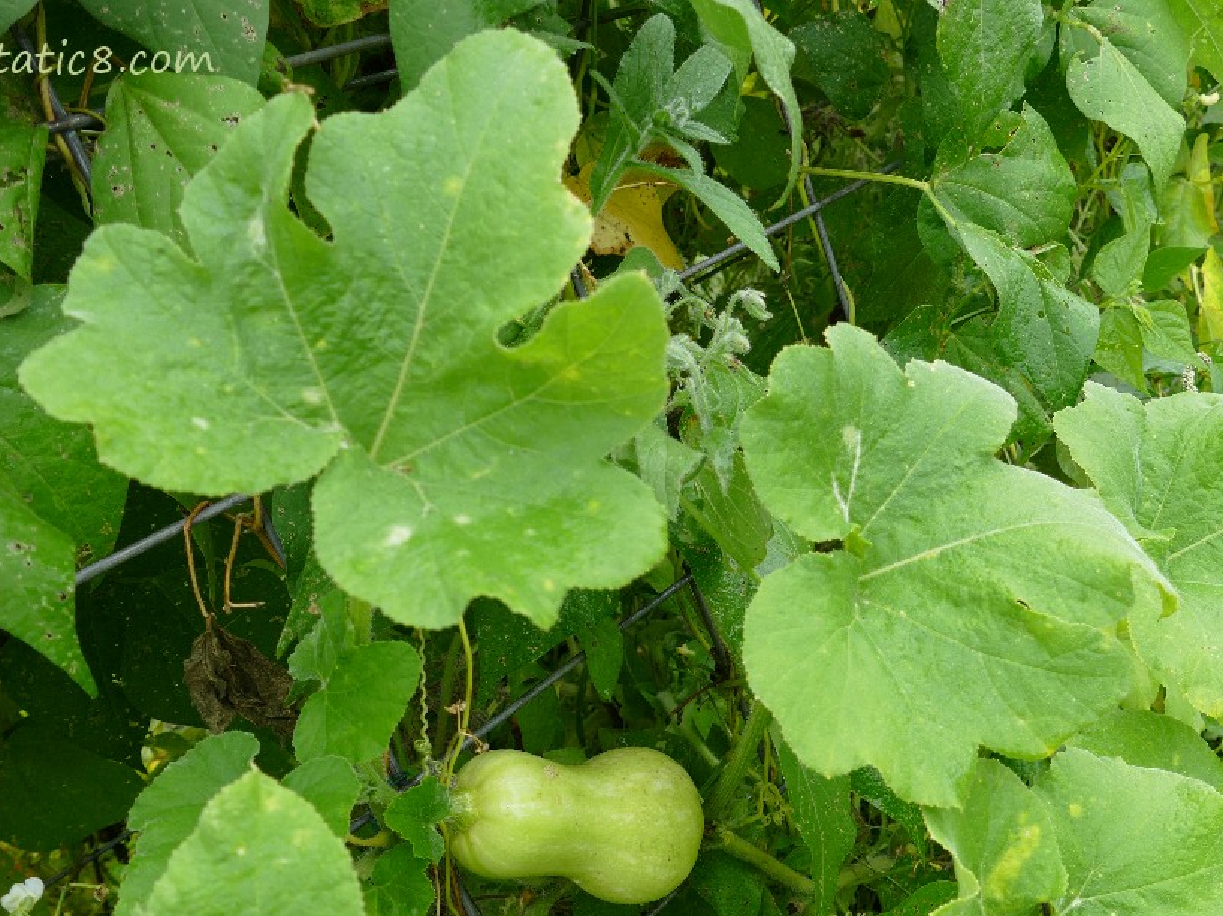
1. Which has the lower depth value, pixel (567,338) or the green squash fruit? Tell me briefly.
That would be pixel (567,338).
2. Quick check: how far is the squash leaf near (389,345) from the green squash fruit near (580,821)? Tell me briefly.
About 259 mm apart.
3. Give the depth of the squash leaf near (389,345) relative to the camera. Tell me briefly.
Looks like 637 mm.
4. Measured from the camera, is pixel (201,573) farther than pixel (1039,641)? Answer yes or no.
Yes.
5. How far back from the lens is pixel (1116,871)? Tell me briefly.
Close to 798 mm.
